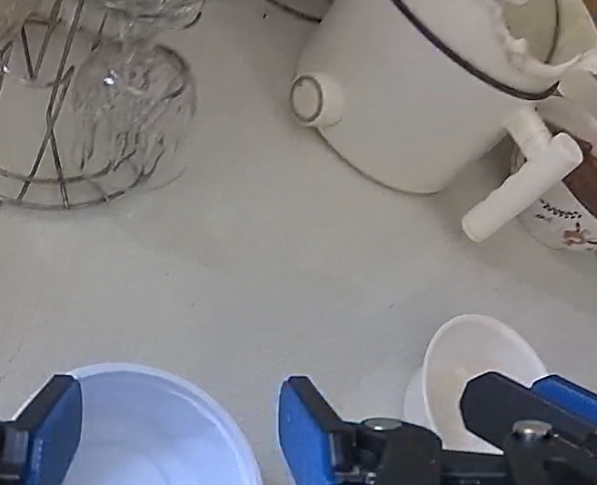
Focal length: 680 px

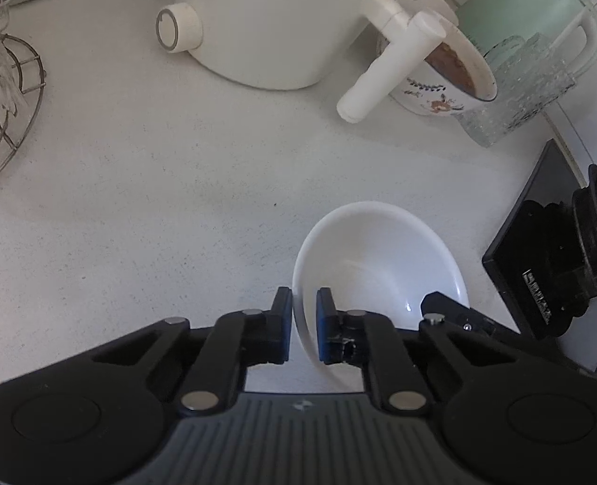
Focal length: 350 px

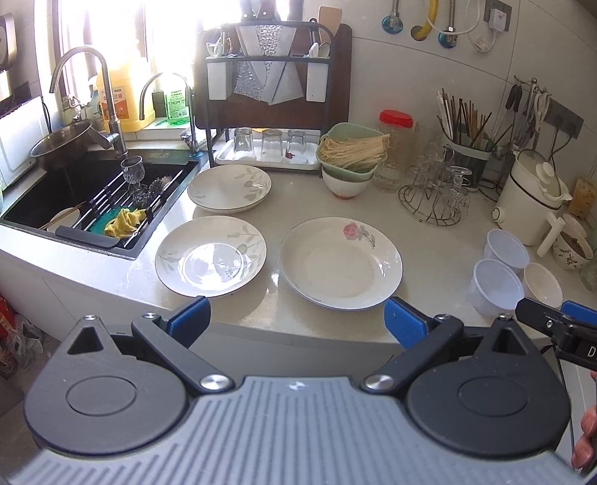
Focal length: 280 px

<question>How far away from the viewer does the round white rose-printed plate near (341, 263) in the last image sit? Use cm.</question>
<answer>46.9</answer>
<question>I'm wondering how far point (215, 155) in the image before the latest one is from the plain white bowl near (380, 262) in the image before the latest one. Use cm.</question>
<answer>13.3</answer>
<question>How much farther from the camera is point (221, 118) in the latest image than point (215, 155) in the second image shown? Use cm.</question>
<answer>44.7</answer>
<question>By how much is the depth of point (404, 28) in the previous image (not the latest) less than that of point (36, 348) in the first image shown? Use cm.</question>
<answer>13.5</answer>
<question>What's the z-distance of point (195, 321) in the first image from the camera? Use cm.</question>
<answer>38.2</answer>
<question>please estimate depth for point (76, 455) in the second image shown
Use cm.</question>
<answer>4.1</answer>
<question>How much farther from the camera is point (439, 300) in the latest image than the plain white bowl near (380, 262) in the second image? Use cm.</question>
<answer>20.4</answer>
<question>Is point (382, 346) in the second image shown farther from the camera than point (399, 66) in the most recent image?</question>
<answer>no</answer>
